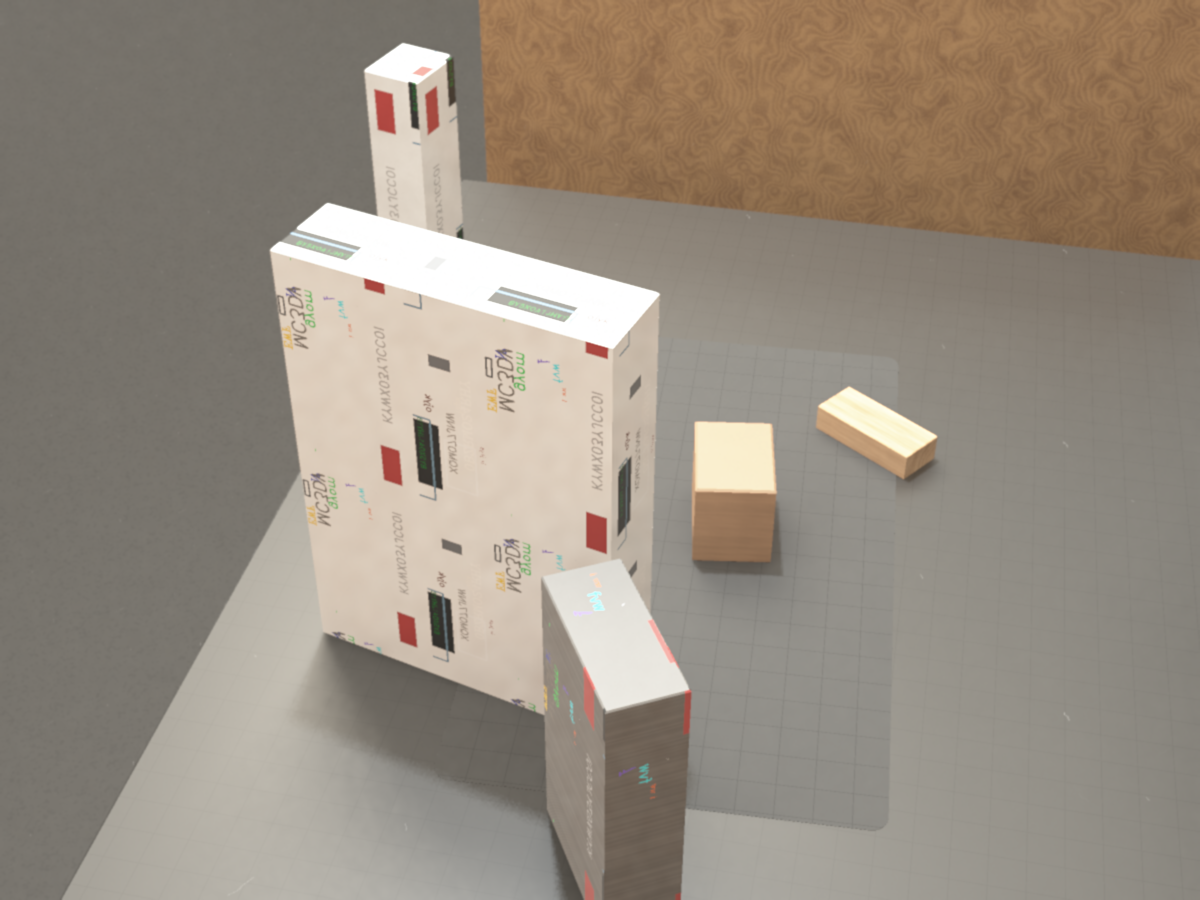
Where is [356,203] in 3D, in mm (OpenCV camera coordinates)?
(-374, -378, 2594)

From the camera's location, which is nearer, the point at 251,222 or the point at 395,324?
the point at 395,324

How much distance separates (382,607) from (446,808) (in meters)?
0.126

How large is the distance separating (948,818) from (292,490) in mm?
471

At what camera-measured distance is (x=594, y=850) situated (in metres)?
0.804

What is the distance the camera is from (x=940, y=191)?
146.4 centimetres

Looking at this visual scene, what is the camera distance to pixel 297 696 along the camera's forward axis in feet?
3.157

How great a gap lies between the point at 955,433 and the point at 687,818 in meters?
0.386

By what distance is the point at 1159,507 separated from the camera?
3.590 feet

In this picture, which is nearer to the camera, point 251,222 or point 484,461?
point 484,461

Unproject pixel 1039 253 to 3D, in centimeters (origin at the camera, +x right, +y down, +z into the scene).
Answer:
(34.8, -15.5, 133.7)

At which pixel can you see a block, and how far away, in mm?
[733, 492], 1016 mm

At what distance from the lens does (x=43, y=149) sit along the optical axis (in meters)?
2.726

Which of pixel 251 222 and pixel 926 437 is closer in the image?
pixel 926 437

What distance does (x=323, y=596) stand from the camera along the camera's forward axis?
0.982m

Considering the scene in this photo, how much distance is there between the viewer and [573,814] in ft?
2.736

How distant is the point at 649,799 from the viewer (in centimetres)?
77.2

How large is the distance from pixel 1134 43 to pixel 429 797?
851 mm
